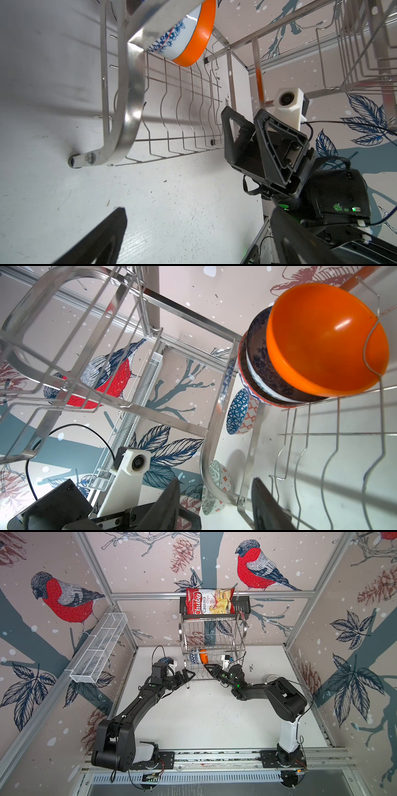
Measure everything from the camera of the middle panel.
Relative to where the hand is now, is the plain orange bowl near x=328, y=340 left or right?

Going by the photo, right.

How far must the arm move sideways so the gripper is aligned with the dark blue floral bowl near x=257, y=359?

Probably 4.7 cm to the right.

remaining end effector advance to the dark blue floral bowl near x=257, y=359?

About 10.2 cm, forward only.

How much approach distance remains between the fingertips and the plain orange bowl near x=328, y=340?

That'd be 10.9 cm.

